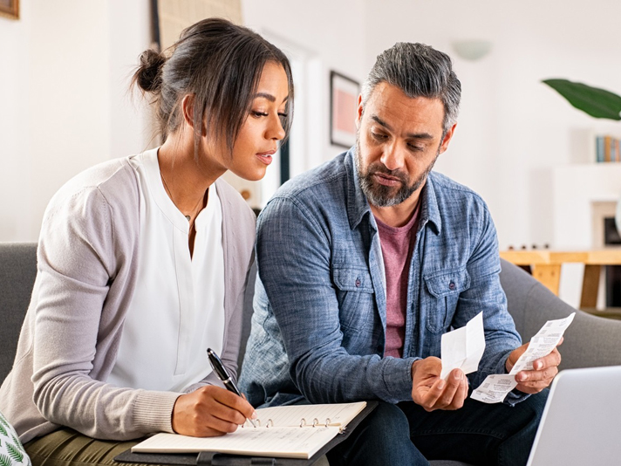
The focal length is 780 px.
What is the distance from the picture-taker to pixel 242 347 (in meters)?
1.86

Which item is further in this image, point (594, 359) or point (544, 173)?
point (544, 173)

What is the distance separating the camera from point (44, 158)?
10.3ft

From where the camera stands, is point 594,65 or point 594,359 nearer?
point 594,359

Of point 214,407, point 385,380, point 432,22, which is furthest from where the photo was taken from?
point 432,22

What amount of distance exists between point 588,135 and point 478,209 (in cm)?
459

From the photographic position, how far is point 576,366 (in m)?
1.84

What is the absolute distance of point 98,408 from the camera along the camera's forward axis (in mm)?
1100

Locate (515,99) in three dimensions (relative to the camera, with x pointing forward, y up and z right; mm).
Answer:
(6000, 1027, 1586)

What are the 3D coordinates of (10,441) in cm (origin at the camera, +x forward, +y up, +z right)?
(110, -29, -42)

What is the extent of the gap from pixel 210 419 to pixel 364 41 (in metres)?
5.58

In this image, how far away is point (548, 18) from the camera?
597 centimetres

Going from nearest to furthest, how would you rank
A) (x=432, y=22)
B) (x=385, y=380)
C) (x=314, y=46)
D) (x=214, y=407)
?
1. (x=214, y=407)
2. (x=385, y=380)
3. (x=314, y=46)
4. (x=432, y=22)

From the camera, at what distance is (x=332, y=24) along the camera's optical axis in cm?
554

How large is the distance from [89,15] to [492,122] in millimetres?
3681

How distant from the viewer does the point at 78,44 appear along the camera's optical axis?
3.16m

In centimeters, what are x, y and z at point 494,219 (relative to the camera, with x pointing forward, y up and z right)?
(594, 10, 141)

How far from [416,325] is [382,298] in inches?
4.0

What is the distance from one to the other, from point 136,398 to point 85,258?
230 mm

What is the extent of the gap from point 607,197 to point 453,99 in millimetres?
4567

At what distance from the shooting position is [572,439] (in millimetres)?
1043

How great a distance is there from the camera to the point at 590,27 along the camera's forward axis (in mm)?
5888
